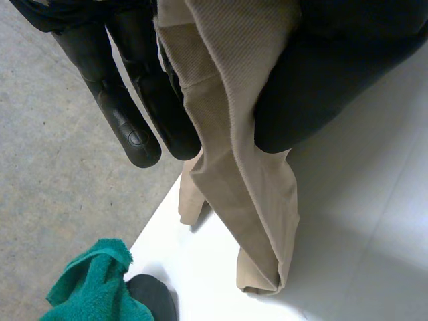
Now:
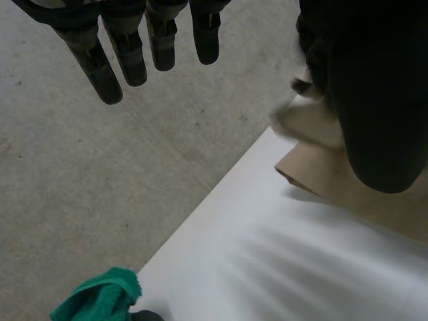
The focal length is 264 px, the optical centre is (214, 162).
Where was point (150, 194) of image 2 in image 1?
[129, 169]
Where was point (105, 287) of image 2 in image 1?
[94, 258]
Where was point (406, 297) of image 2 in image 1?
[382, 209]
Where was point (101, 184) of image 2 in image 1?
[77, 165]
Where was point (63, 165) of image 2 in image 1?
[32, 151]
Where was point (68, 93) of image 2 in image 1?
[20, 73]
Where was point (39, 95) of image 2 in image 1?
out of view
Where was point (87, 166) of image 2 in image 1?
[58, 149]
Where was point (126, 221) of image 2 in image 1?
[109, 199]
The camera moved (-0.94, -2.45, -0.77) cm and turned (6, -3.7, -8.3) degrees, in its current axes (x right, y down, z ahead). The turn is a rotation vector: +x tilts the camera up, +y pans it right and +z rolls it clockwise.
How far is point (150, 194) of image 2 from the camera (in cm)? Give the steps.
Same point in image 1: (129, 169)
Lens distortion: small
Without the rotation = (129, 169) rotated by (-6, 3.7, 8.3) degrees = (145, 185)
Disparity in y = 185 − 194 = -9 px, too small to triangulate
Depth by eye ≈ 65.7 cm
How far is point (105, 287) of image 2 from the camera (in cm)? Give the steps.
Same point in image 1: (94, 258)
Lens distortion: small
Without the rotation = (94, 258) rotated by (-6, 3.7, 8.3) degrees = (95, 269)
Disparity in y = 269 − 287 = -18 px
Pixels from centre = 269 − 162 = 107 px
Depth = (focal length × move down − pixels from centre × move ahead) / disparity = (264 × (-2.45) − 107 × (-0.77)) / (-18) = (-646.8 − (-82.39)) / (-18) = -564.41 / (-18) = 31.4 cm
